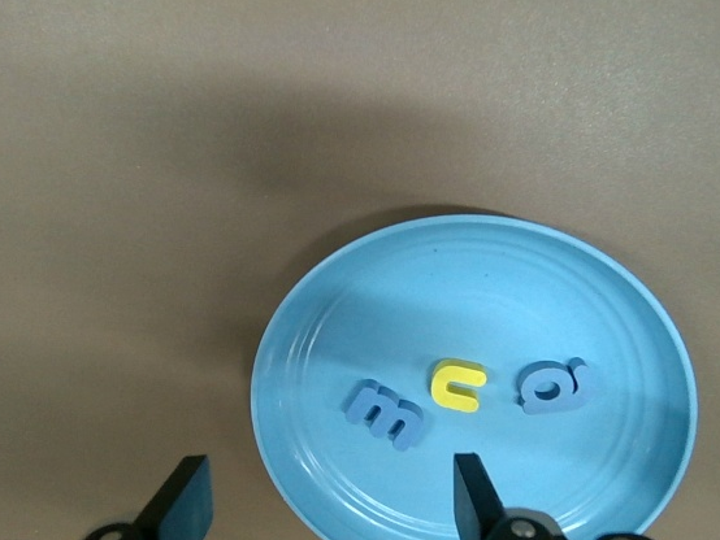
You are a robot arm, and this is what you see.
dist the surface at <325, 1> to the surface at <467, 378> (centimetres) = 17.3
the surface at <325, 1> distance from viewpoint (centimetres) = 20.5
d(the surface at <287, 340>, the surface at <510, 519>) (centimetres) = 14.3
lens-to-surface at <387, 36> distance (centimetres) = 20.5
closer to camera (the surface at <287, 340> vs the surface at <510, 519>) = surface at <510, 519>
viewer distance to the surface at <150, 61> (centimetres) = 22.2
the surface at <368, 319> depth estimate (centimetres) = 23.7
